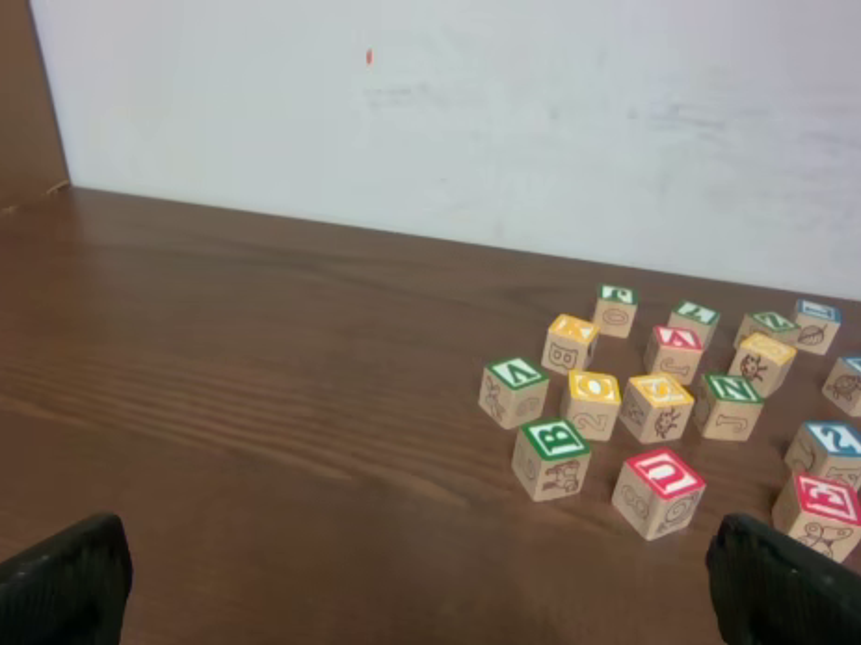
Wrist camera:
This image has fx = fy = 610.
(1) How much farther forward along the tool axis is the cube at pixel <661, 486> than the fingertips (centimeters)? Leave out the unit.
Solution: 16.6
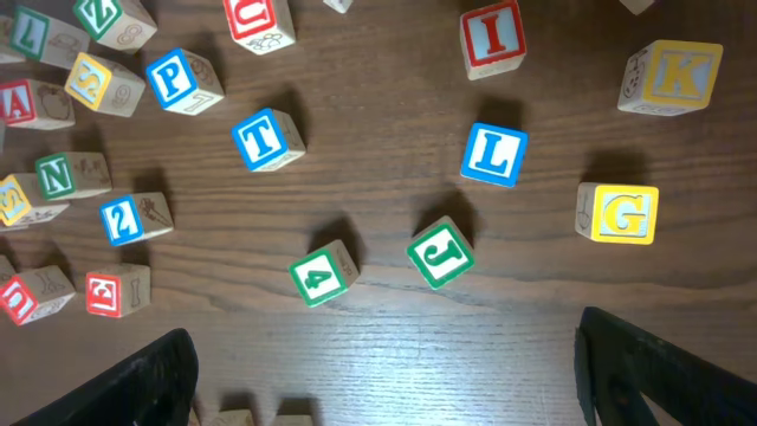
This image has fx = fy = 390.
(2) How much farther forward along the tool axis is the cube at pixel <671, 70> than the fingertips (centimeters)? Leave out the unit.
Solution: 12.8
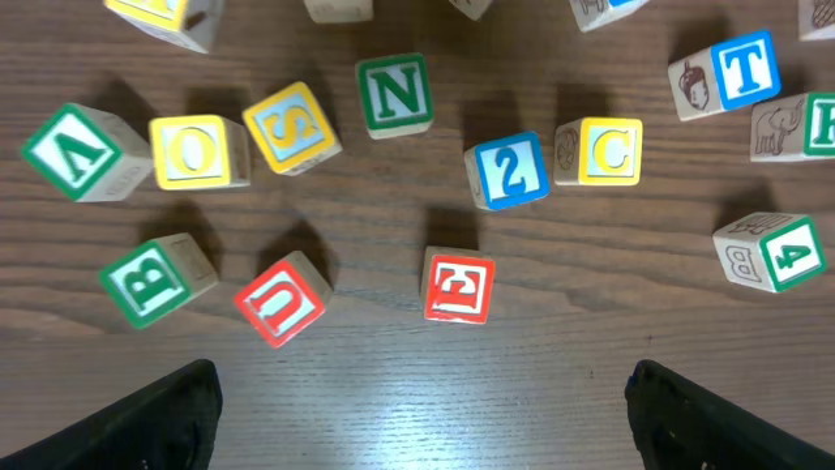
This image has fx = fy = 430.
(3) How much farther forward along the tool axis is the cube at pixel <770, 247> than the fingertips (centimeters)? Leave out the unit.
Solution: 11.0
